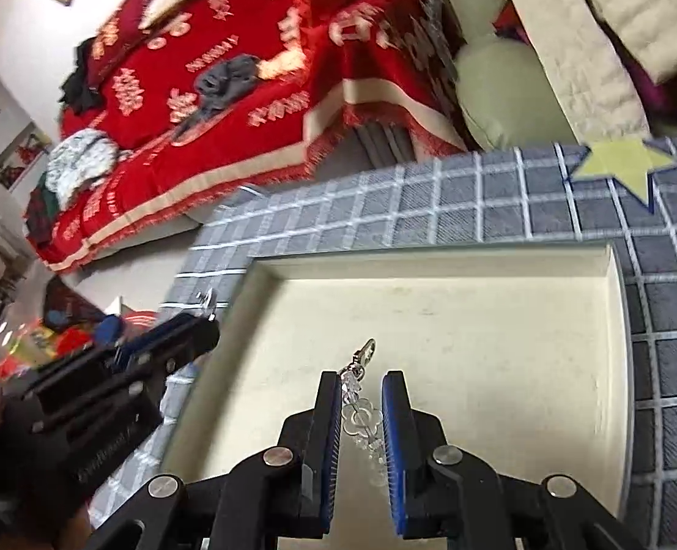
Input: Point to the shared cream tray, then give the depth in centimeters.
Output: (610,337), 18 cm
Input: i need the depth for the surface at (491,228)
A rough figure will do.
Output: 28 cm
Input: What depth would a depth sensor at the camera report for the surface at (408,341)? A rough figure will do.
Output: 25 cm
